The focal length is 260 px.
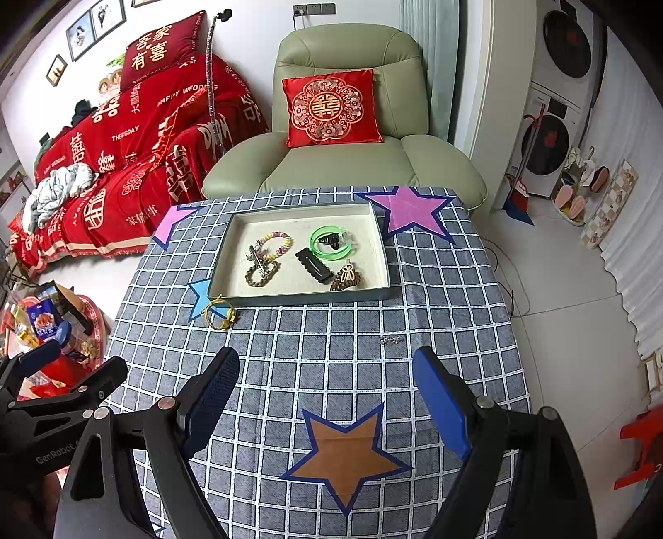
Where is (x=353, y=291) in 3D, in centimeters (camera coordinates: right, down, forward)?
(4.2, 1.2, 36.9)

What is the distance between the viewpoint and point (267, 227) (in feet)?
1.668

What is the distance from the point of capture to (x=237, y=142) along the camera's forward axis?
1.165m

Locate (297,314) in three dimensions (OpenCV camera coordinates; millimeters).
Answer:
(-42, 48, 392)

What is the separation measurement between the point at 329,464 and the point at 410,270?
329 millimetres

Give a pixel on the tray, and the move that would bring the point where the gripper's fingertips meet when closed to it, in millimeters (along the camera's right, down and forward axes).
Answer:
[305,297], offset (-31, -16, 250)

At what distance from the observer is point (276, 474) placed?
25.5cm

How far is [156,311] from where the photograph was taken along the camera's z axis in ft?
1.348

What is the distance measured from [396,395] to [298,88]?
46.25 inches

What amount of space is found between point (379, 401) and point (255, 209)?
0.475 meters

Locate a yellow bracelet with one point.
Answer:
[218,313]

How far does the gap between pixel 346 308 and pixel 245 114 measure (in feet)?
4.759

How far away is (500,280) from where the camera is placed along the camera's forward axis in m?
1.041

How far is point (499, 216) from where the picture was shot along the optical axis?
1299 millimetres

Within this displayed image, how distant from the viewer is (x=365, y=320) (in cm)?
37.9

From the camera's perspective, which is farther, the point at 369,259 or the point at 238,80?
the point at 238,80

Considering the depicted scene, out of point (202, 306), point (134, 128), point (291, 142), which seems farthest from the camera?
point (134, 128)

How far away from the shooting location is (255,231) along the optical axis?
50.5 centimetres
